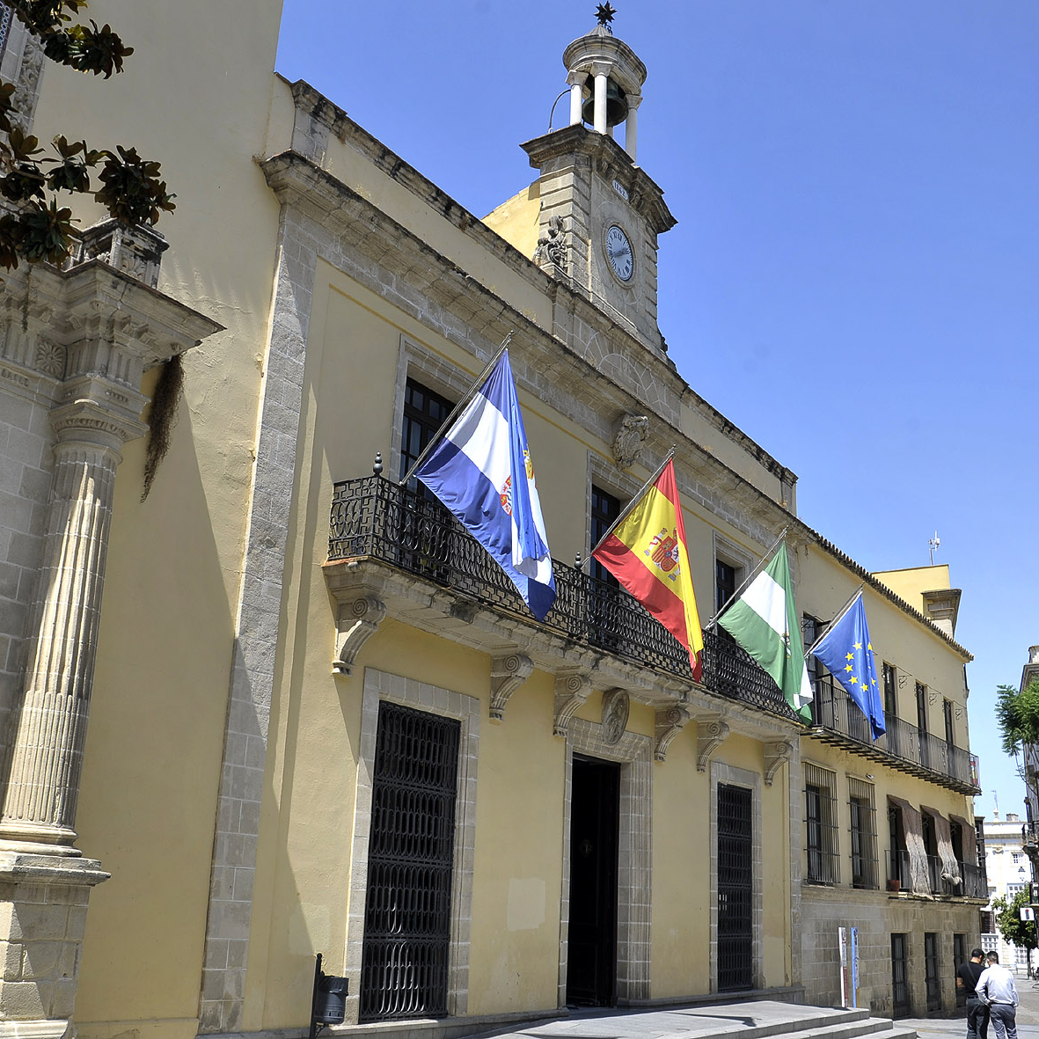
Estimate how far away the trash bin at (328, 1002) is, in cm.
904.7
